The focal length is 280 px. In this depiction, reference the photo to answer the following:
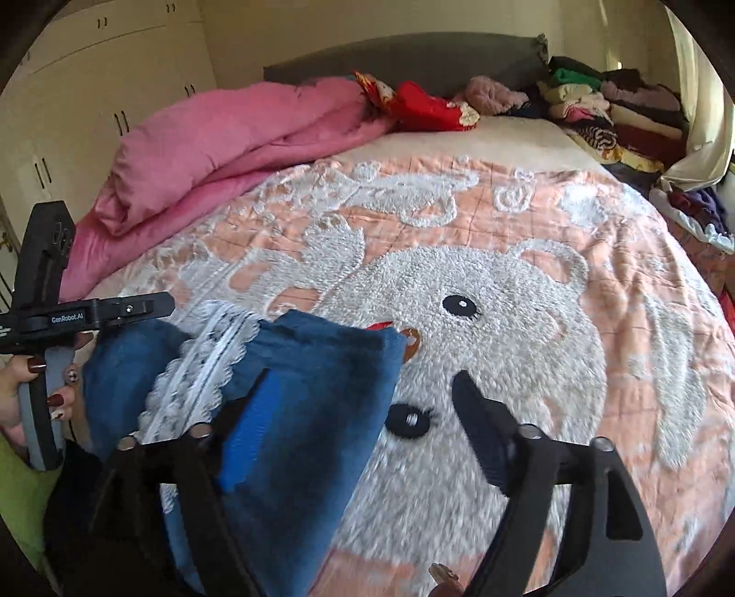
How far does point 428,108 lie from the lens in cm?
78.5

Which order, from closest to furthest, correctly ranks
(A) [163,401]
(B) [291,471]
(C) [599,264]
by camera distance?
(B) [291,471], (A) [163,401], (C) [599,264]

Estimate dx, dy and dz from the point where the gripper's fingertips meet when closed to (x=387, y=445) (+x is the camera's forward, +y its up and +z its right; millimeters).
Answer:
(28, -52, 13)

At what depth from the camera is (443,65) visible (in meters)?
1.302

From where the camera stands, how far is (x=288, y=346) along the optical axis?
0.196 meters

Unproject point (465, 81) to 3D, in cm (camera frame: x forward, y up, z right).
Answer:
(130.6, 140.7, 64.2)

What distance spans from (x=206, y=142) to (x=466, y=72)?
1719 mm

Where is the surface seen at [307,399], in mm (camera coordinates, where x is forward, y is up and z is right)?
(171, -63, -37)

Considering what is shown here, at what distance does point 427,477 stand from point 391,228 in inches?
11.11

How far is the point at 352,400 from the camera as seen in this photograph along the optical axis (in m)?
0.163

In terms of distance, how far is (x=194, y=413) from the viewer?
168 millimetres

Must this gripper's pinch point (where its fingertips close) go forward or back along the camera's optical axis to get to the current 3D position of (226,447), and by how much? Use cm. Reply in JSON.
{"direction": "back", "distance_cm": 6.0}

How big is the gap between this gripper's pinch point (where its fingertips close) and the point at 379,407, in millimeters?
41

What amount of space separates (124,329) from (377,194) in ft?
1.344

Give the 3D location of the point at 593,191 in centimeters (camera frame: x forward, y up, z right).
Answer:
(36.7, 20.7, 42.7)

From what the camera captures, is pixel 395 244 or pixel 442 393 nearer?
pixel 442 393

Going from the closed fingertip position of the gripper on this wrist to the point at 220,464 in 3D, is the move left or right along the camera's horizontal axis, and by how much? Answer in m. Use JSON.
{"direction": "left", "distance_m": 0.044}

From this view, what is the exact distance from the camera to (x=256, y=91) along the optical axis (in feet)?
1.736

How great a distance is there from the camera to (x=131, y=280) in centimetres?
41.1

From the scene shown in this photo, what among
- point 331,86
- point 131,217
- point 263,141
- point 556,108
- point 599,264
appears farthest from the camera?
point 556,108

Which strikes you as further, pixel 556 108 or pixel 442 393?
pixel 556 108

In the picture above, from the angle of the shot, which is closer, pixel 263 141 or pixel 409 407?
pixel 409 407

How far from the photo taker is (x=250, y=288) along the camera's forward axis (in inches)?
11.91

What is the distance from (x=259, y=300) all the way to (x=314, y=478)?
19.7cm

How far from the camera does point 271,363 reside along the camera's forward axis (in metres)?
0.190

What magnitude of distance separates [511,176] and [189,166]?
2.071 feet

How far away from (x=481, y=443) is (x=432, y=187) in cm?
43.4
